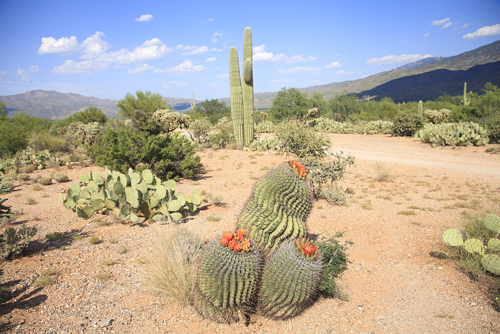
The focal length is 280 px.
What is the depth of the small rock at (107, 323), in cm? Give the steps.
Opposite edges: (99, 326), (114, 320)
True size ≈ 17.2 cm
Apparent size = √((114 - 99)² + (326 - 320)²) = 16 px
Depth = focal length · true size / apparent size = 280 · 17.2 / 16 = 301.0 cm
